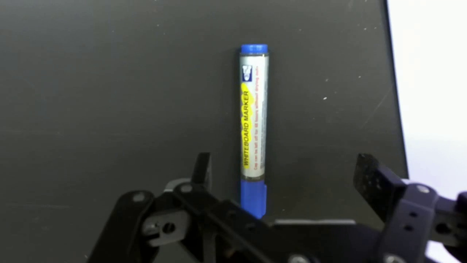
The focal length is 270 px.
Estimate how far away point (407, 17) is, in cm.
18.5
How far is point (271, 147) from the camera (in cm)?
20.5
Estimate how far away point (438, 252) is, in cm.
25.3
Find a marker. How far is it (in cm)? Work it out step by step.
Position in the image: (253, 54)
Edges: (240, 131), (265, 131)
Apparent span = 265 - 240 = 25 px
Physical span ≈ 1.7 cm
Depth = focal length × physical span / apparent span = 270 × 1.7 / 25 = 18.4 cm
